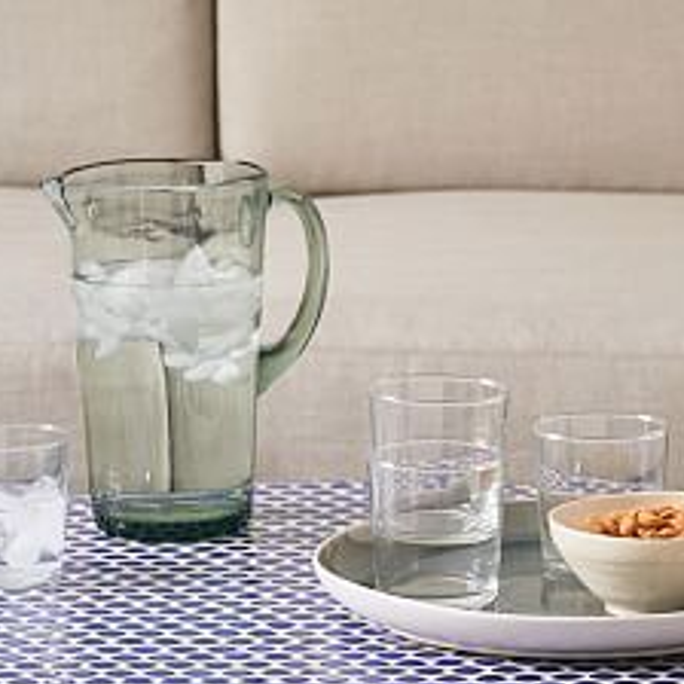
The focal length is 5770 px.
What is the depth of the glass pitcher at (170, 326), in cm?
364.7
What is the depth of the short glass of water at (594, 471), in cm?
355.5
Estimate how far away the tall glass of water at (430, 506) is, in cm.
350.3
